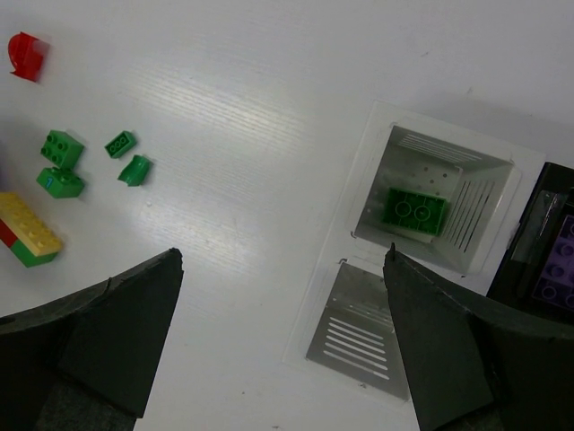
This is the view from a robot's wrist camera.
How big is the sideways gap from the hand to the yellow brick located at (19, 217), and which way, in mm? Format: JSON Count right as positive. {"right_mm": -318}
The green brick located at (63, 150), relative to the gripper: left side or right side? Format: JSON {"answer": "left"}
